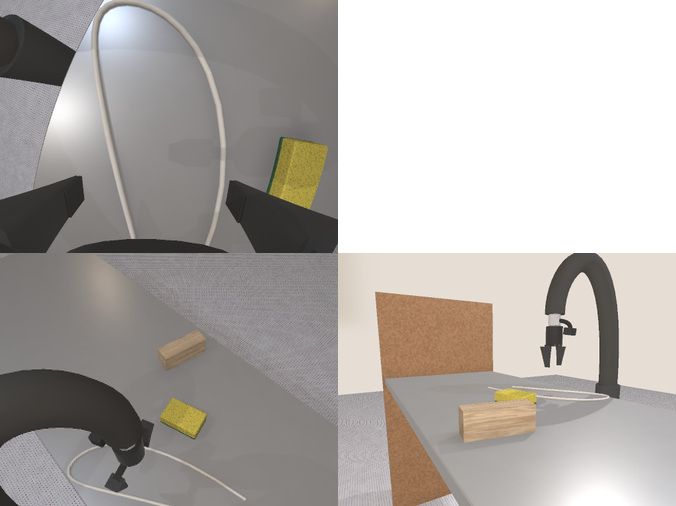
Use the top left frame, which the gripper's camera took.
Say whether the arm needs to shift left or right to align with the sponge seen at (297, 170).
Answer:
Right
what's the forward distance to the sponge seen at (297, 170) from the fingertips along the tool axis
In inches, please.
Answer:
2.6 in
